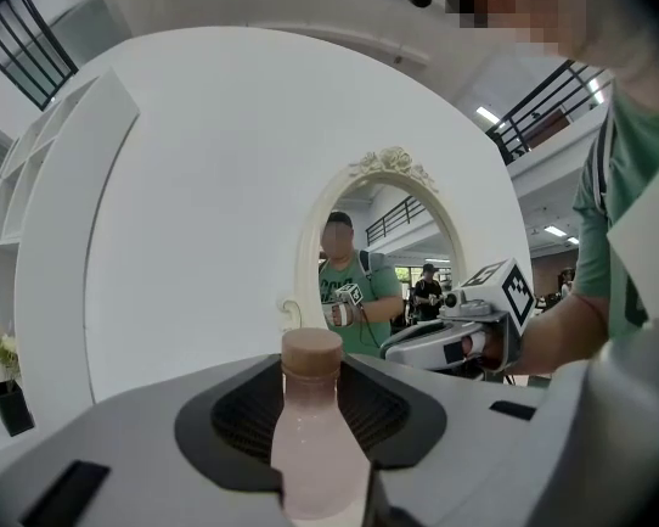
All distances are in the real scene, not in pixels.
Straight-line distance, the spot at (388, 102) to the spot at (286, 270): 30.7 inches.
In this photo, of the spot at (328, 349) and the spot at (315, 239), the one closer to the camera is the spot at (328, 349).
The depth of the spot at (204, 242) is 15.7 inches.
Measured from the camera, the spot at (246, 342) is 15.1 inches away.
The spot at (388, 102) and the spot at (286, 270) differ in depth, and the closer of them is the spot at (286, 270).
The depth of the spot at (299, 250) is 16.6 inches.
